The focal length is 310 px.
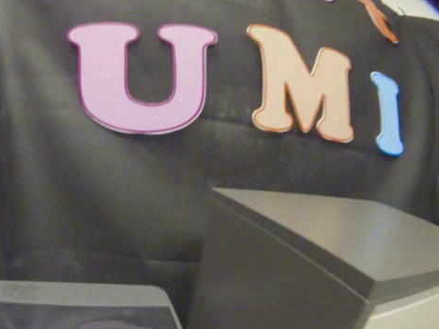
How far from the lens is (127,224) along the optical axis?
537 millimetres

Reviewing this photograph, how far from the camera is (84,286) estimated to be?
1.452 ft

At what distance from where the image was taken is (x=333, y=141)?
26.04 inches

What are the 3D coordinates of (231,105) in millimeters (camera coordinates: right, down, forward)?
(29, -128, 584)

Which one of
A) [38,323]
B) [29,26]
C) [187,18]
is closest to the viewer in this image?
[38,323]

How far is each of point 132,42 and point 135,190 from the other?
32.1 cm

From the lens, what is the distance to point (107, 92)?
1.703 feet

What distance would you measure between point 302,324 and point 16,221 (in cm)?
51.0

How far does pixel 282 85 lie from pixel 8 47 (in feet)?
1.718

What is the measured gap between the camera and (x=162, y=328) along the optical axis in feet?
1.250

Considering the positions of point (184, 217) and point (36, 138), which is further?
point (184, 217)

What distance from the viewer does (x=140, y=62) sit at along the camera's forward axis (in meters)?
0.533

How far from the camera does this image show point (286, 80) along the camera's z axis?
2.015 ft

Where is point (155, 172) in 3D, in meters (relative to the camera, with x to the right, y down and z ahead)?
(-0.116, 0.016, 0.552)

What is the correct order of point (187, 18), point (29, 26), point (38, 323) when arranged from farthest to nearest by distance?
1. point (187, 18)
2. point (29, 26)
3. point (38, 323)

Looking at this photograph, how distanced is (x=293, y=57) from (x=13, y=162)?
61.1cm

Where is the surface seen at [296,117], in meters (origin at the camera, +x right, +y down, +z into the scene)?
(0.168, -0.117, 0.630)

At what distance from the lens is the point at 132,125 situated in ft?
1.754

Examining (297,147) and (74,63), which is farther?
(297,147)

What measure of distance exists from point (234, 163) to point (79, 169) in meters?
0.288

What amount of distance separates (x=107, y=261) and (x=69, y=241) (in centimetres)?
8.6

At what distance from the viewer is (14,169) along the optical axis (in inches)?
18.09

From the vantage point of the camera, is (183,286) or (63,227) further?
(183,286)
